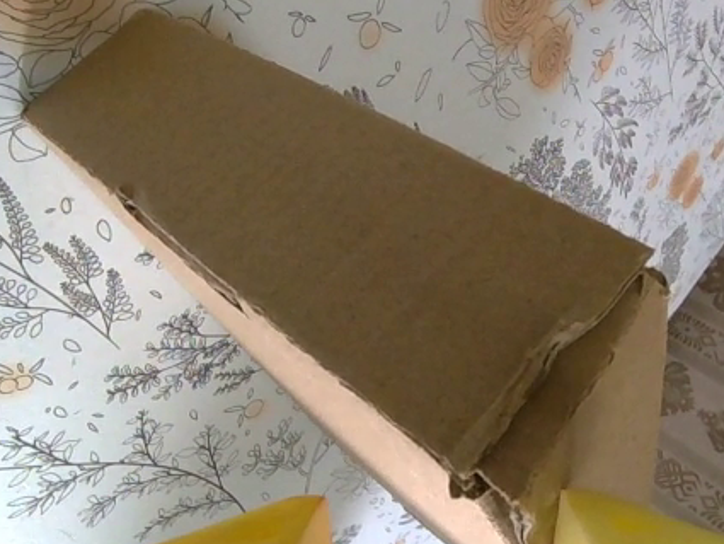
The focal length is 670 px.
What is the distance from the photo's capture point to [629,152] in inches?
15.41

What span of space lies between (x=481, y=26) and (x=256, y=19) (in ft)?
0.324

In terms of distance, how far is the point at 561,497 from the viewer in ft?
0.278

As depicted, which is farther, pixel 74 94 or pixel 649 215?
pixel 649 215

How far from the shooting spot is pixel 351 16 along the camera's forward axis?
20.9 cm

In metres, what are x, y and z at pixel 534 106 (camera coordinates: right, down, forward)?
(0.079, -0.076, 0.299)

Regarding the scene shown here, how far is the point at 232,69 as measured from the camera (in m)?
0.137

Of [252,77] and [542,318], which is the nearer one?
[542,318]

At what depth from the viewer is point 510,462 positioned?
80mm

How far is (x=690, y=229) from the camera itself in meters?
0.549

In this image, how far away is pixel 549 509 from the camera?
8.5cm

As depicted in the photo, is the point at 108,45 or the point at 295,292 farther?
the point at 108,45

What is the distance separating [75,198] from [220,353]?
0.270 feet

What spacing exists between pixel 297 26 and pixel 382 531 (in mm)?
316

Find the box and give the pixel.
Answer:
(341,236)

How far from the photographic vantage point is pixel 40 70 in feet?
0.523

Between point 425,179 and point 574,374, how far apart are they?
39mm

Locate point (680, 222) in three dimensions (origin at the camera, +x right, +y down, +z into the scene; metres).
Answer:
(0.261, -0.041, 0.520)
